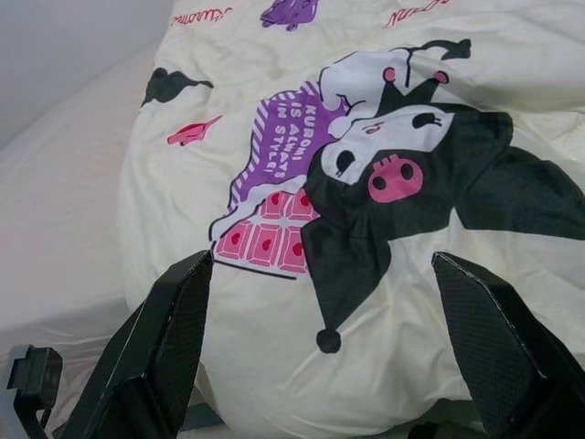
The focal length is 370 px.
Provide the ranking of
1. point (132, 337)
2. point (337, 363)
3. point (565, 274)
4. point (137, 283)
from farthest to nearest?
point (137, 283) → point (337, 363) → point (565, 274) → point (132, 337)

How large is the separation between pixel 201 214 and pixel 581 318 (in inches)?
11.18

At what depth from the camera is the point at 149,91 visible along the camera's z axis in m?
0.59

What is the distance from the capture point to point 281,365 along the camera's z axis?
27.5 centimetres

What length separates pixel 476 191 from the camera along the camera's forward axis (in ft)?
0.75

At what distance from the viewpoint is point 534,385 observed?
67mm

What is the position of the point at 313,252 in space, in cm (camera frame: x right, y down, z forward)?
(1.7, 2.8, 27.5)

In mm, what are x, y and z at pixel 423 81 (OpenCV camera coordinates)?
(102, -102, 282)

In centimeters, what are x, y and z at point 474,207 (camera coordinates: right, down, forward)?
(11.2, -0.5, 22.4)

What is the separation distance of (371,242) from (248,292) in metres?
0.11

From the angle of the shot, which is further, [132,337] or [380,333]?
[380,333]

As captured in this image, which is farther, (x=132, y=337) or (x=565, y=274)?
(x=565, y=274)

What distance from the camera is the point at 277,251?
0.29 metres

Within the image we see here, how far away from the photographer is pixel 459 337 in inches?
3.80

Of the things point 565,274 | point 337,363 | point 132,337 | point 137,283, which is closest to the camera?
point 132,337

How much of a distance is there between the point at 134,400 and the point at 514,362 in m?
0.07

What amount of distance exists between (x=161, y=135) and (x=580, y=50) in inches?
16.60

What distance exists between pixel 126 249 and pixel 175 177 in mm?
90

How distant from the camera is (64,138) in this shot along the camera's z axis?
874 mm

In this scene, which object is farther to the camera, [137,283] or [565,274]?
[137,283]

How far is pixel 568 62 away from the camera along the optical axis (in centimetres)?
22.7

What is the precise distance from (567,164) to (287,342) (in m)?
0.21

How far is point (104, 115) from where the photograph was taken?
0.81 metres
